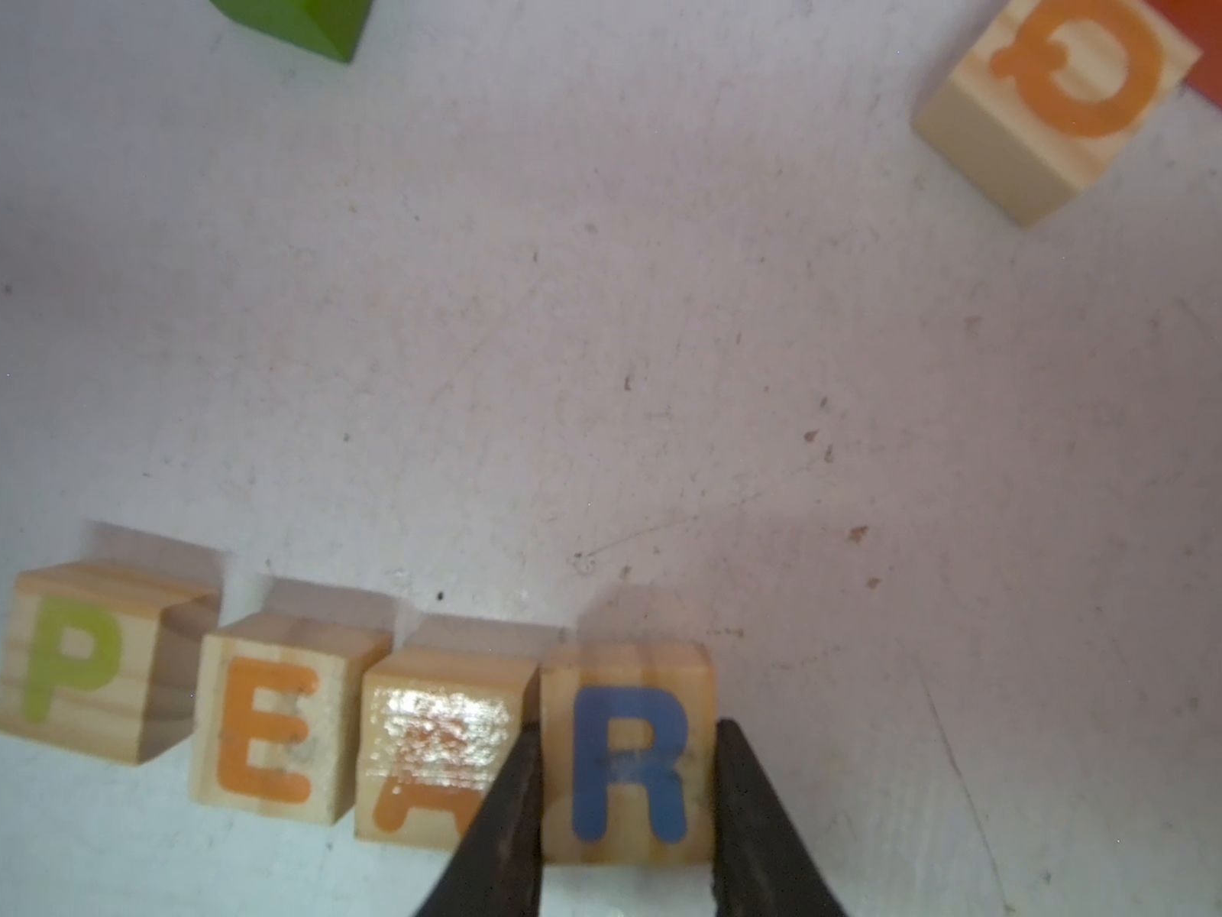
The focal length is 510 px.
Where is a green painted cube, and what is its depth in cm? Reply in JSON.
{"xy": [301, 30], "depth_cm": 10.4}
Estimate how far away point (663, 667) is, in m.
0.090
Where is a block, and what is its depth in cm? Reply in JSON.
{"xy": [627, 698], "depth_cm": 8.8}
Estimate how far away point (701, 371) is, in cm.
10.6
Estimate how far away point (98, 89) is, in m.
0.113
